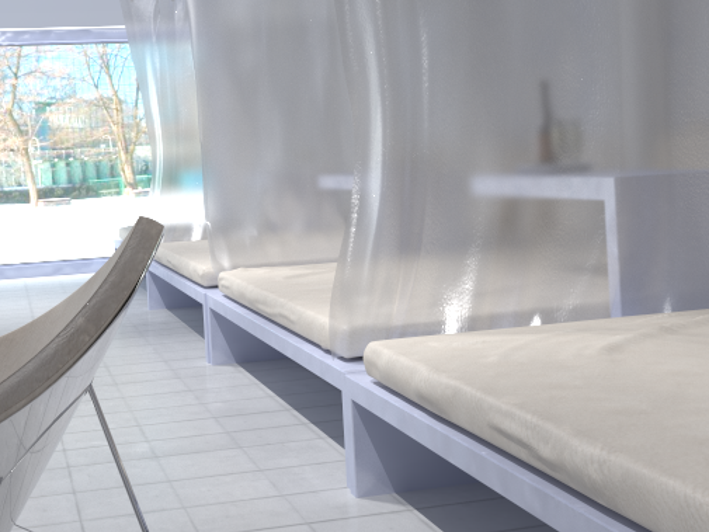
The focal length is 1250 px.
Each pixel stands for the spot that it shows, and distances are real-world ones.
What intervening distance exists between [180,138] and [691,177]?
4480 mm

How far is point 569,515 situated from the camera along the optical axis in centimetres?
193

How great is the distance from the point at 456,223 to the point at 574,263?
35 centimetres

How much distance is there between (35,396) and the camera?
1864mm

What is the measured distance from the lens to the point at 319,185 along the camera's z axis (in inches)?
211

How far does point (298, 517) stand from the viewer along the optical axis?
118 inches

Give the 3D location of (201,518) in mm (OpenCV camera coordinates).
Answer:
(-366, 601, 3019)

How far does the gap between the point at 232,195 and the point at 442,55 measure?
226cm

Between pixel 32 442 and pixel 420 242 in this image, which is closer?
pixel 32 442

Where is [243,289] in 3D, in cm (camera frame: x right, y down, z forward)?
(-41, 9, 456)

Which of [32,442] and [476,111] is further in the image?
[476,111]

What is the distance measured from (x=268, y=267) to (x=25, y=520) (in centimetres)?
216

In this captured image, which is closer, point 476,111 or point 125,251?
point 125,251

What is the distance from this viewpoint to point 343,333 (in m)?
3.20

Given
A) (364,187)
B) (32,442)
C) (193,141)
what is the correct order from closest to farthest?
(32,442), (364,187), (193,141)

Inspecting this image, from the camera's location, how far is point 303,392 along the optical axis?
455 cm

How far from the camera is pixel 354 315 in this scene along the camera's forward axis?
3189 mm

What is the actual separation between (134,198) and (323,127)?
6.81 meters

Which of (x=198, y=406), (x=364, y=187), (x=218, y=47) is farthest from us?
(x=218, y=47)

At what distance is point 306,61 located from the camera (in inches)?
210

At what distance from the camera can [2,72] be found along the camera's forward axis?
11.5 meters

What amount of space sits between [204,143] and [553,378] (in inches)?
122

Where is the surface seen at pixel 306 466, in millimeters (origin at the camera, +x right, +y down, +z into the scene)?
(-132, 549, 3466)
